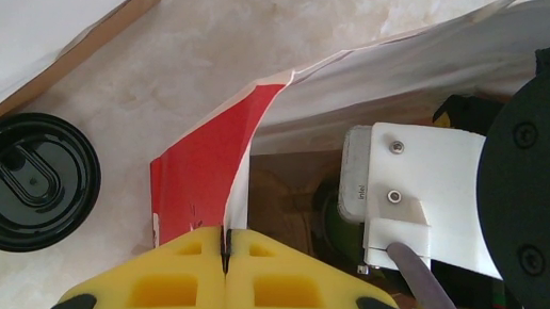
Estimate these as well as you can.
- Does the right side of the frame lie nearer to the black round lid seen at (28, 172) than the left side does?
- no
- Is more or less of the black round lid found on the photo's left half than on its right half?
- more
- Which way should the gripper drift, left or right, to bump into the cardboard box seen at (136, 6)?
- left
